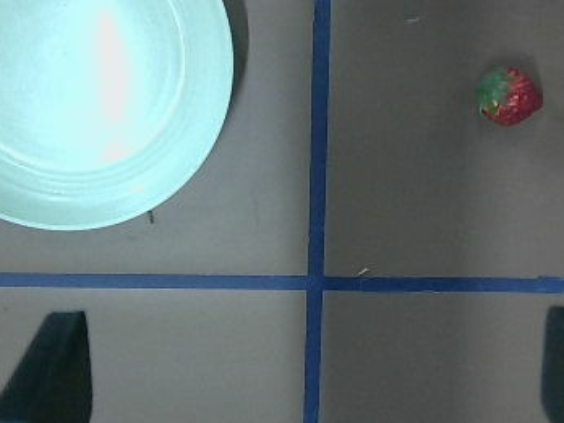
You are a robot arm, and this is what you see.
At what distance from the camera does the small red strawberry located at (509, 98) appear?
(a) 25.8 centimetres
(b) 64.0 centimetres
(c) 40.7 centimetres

(c) 40.7 centimetres

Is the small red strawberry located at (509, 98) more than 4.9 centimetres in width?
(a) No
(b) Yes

(a) No

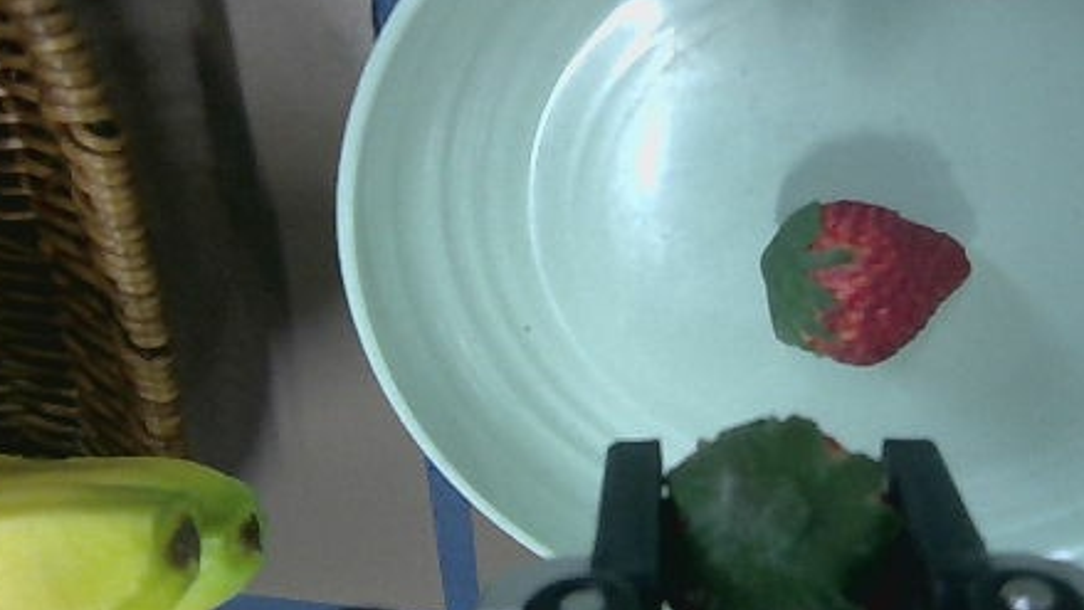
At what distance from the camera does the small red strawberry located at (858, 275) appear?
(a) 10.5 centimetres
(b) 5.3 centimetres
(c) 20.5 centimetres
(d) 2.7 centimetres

(c) 20.5 centimetres

